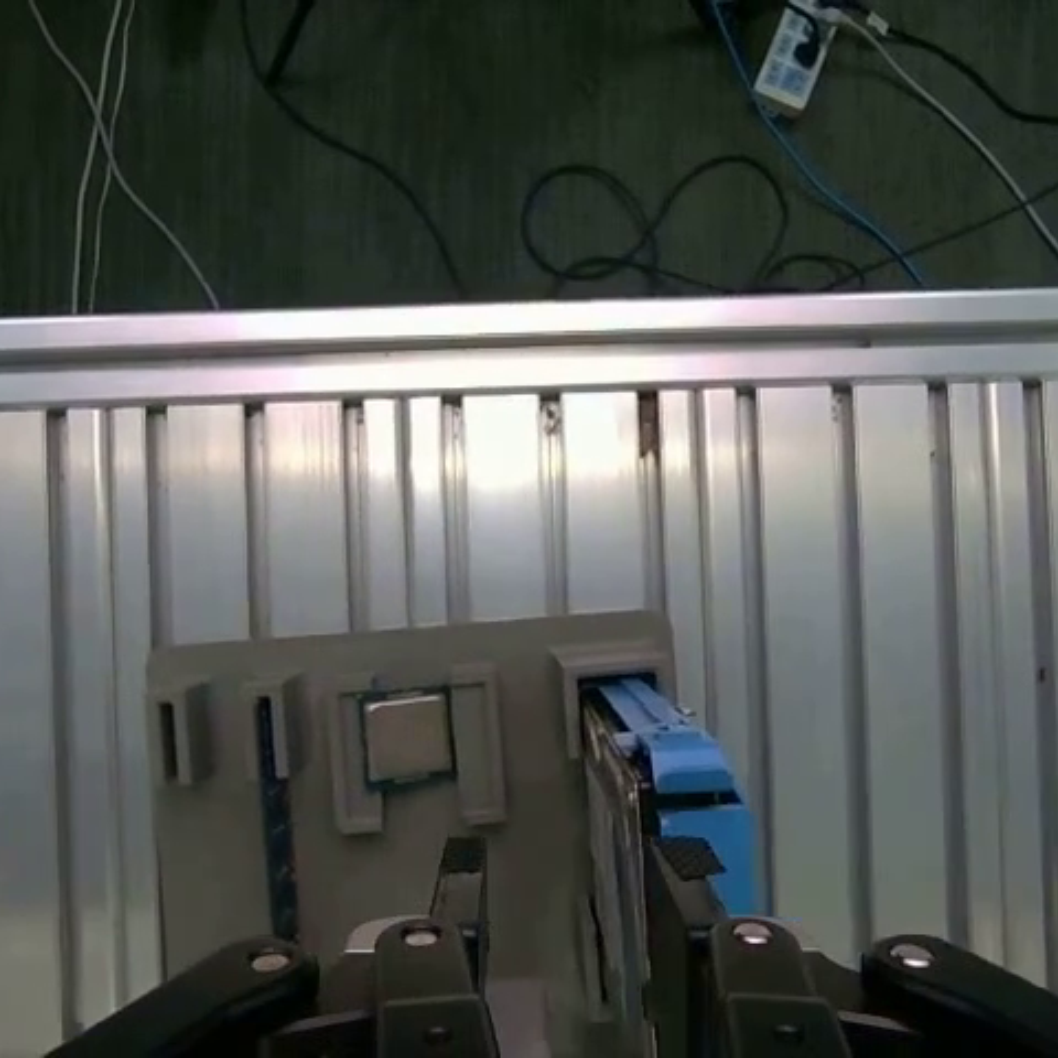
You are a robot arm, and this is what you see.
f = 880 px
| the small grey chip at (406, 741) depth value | 13.1 in |
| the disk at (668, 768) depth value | 7.6 in |
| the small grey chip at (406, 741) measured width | 1.2 in |
